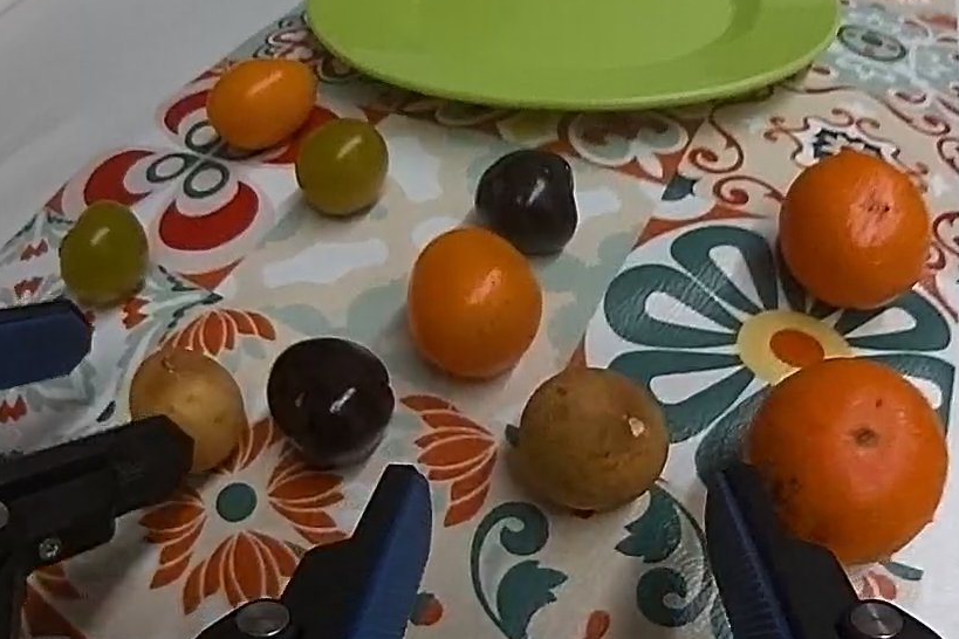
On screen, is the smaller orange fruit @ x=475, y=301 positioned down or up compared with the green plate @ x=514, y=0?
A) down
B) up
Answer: A
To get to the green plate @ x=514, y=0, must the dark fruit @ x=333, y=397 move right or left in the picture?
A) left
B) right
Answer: B
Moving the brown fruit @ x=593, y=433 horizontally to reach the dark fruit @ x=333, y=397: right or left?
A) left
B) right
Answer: A
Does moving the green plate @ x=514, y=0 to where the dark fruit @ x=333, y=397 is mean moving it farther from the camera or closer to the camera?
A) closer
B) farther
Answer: A
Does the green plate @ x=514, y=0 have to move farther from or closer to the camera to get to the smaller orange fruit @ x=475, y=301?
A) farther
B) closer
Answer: B
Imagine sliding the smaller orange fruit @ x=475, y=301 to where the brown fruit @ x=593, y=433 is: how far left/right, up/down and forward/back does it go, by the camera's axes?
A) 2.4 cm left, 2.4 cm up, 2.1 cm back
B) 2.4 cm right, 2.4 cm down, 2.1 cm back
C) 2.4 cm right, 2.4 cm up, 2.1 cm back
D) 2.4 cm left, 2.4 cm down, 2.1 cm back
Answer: B
